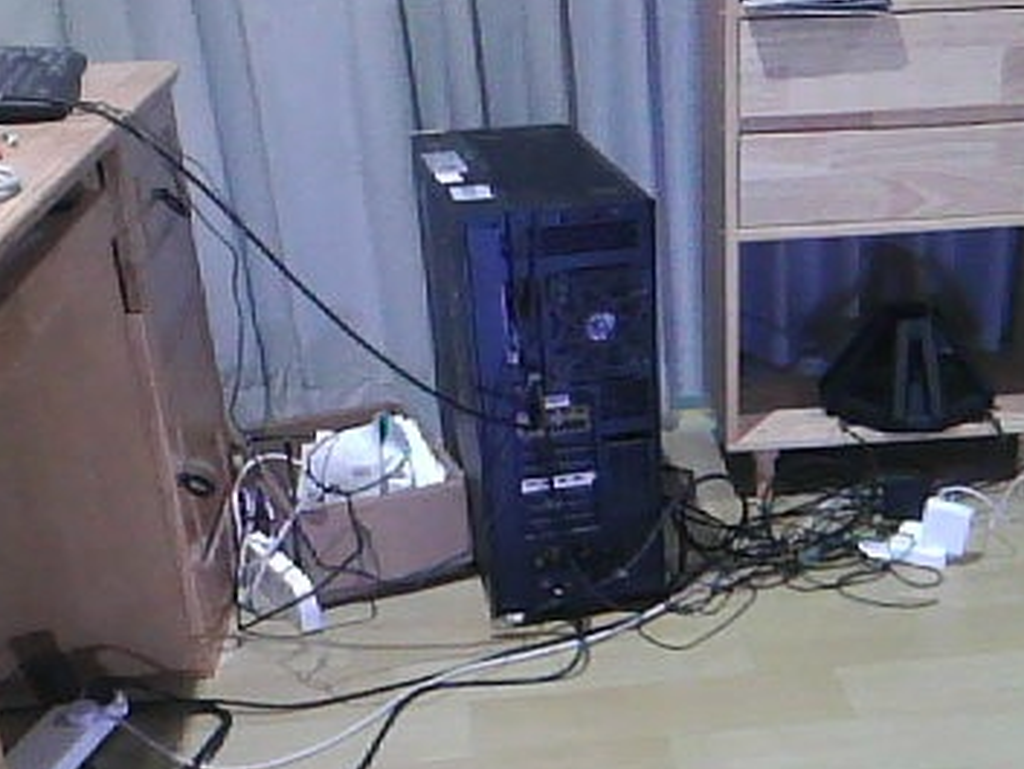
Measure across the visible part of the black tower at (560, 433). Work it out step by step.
Real span ~ 73.1 cm
Edges: (526, 129), (580, 613)
Span in the image = sqrt((580 - 526)**2 + (613 - 129)**2) = 487 px
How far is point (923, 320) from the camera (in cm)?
230.1
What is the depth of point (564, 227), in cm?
176.3
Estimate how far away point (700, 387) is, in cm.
269.7
